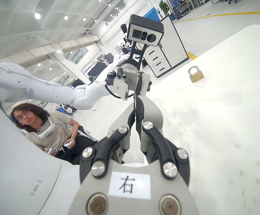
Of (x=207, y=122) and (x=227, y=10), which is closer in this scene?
(x=207, y=122)

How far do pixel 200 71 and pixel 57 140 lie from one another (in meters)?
1.270

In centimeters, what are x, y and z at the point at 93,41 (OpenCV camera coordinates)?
(-218.3, -347.1, 541.7)

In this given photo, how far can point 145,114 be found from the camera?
97mm

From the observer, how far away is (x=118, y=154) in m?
0.081

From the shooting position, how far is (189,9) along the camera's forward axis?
4132 mm

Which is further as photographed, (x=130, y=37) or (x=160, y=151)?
(x=130, y=37)

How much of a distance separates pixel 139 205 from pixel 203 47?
2.536 metres

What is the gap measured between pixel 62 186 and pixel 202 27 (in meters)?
3.801

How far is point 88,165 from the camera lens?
0.203ft

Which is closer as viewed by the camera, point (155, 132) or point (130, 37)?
point (155, 132)

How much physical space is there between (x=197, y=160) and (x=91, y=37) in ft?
22.909

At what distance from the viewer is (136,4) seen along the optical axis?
4.719 metres

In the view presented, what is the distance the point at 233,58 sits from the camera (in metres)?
0.319

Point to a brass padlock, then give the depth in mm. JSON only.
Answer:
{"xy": [196, 74], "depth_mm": 362}

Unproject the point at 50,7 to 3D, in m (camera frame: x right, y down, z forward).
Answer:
(-2.725, -3.155, 2.851)

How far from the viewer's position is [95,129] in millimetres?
2366

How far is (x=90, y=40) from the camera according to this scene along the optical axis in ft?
17.548
